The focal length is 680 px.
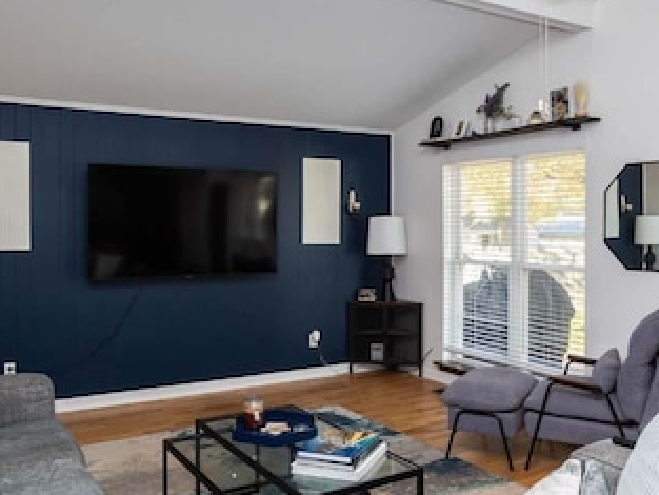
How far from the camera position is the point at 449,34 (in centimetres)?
479

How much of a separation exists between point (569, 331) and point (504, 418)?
1.20 meters

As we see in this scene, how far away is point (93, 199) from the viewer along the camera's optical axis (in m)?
5.09

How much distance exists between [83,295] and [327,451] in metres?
3.22

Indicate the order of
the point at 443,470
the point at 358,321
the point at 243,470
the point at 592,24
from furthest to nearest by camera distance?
the point at 358,321, the point at 592,24, the point at 443,470, the point at 243,470

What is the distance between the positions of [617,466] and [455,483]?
1262 mm

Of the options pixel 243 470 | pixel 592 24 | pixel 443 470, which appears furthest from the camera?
pixel 592 24

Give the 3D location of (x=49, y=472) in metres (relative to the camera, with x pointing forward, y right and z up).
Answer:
(2.49, -1.01, -0.82)

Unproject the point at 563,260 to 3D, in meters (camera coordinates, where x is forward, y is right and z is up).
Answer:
(4.88, 1.70, -0.10)

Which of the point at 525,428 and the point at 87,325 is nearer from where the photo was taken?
the point at 525,428

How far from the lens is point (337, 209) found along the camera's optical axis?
628 cm

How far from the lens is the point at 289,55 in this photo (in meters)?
4.78

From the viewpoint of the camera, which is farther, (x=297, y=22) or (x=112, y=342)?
(x=112, y=342)

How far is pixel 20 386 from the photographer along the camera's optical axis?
10.6ft

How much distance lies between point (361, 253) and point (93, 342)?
8.26 ft

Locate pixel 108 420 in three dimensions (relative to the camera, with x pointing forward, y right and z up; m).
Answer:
(4.87, -1.56, -1.23)

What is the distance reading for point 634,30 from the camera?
4.26m

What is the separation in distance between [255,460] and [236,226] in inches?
125

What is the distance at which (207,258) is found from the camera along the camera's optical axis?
5.51 m

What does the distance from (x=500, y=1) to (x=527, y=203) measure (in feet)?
5.38

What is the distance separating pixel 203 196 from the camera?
5.48 m

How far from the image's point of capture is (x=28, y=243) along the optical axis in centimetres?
502

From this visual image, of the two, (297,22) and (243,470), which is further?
(297,22)
